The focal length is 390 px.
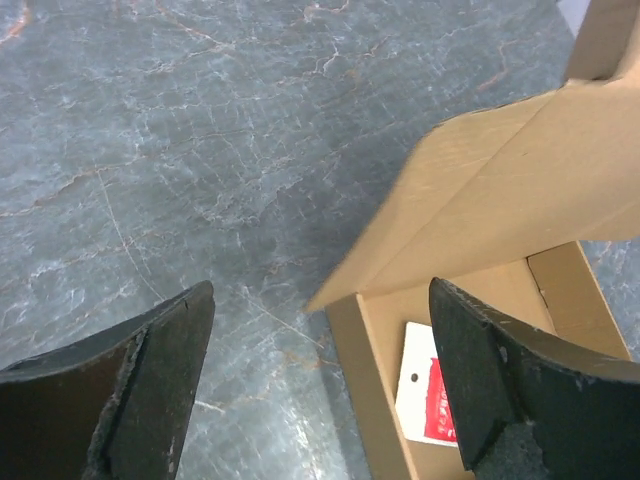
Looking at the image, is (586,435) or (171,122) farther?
(171,122)

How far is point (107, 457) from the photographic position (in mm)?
78

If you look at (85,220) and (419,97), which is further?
(419,97)

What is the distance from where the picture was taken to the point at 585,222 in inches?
12.87

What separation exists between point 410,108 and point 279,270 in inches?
9.89

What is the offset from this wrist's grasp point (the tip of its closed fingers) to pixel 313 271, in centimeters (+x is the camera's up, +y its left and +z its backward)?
(-0.7, 0.9, -18.8)

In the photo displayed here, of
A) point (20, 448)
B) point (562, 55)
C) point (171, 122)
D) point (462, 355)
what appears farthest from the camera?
point (562, 55)

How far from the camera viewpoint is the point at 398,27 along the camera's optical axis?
483 millimetres

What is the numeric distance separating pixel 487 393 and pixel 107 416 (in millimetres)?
86

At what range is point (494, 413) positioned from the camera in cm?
9.3

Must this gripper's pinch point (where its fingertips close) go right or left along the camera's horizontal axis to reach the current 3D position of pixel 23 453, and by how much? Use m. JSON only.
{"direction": "left", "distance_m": 0.044}

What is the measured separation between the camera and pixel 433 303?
0.476 ft

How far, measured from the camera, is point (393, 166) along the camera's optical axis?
409mm

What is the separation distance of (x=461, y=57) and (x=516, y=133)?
1.420ft

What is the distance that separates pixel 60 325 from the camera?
25.6 centimetres

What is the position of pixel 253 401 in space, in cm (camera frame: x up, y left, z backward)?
(-11.8, 5.3, -28.6)

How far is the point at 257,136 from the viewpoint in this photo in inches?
14.09

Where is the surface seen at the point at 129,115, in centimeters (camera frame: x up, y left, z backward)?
(10.3, 16.1, -31.9)

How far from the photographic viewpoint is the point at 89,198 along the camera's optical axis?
0.942ft

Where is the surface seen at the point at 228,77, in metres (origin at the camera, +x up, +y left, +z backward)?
(0.153, 0.092, -0.366)

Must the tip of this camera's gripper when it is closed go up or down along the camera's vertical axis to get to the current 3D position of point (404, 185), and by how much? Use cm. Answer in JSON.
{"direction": "up", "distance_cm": 4.1}

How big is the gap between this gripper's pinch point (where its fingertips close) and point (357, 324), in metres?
0.140

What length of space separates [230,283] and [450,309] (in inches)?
8.45

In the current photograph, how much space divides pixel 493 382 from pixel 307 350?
233 millimetres

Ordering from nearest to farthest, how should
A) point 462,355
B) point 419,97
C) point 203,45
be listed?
point 462,355, point 203,45, point 419,97

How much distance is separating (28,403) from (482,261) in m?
0.358

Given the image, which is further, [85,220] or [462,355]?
[85,220]
